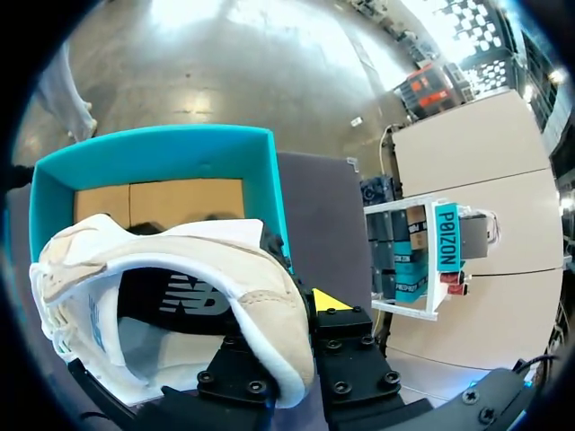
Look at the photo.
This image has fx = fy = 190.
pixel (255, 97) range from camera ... 122.1 centimeters.
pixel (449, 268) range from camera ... 84.3 centimeters.
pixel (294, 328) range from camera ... 6.6 centimeters.
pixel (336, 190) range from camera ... 45.3 centimeters.
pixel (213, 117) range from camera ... 104.1 centimeters.
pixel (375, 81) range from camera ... 233.0 centimeters.
